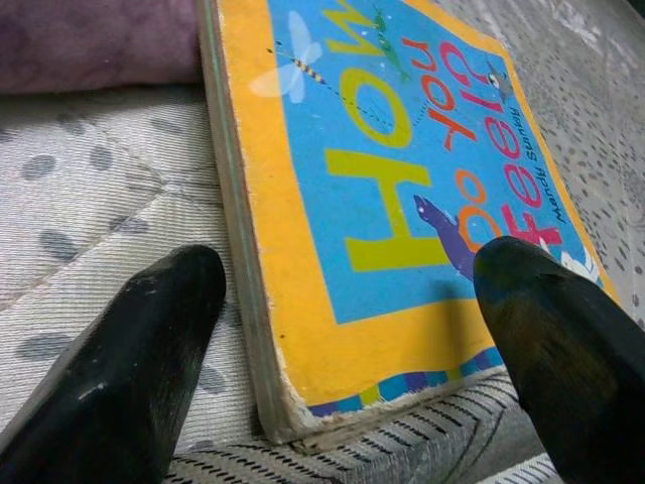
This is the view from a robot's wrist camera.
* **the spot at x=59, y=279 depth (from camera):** 86 millimetres
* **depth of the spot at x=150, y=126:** 113 millimetres
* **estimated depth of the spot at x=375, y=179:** 116 millimetres
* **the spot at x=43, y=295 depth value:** 84 millimetres
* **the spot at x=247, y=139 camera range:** 98 millimetres
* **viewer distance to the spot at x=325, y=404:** 79 millimetres
